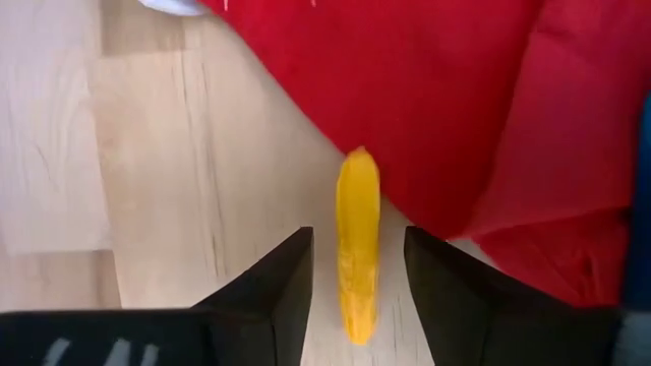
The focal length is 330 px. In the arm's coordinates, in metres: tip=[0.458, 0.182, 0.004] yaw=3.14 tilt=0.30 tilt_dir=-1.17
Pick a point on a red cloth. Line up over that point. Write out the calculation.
Red cloth: pixel (484, 90)
Where the gripper would land: (364, 239)
Error right in the image ≈ 0.035 m
Error up in the image ≈ 0.047 m
Image right, in the arm's axes = (cos(yaw), sin(yaw)) = (cos(3.14), sin(3.14)) = (-1.000, 0.002)
Image up, in the arm's axes = (-sin(yaw), cos(yaw)) = (-0.002, -1.000)
Move = error right × image right + error up × image up = 0.035 × (-1.000, 0.002) + 0.047 × (-0.002, -1.000) = (-0.035, -0.047) m
Goal = tip + move = (0.458, 0.182) + (-0.035, -0.047) = (0.423, 0.135) m
Length of the move = √((-0.035)² + (-0.047)²) = 0.059 m
Already lined up (within 0.02 m)? 0.059 ≥ 0.02, so no
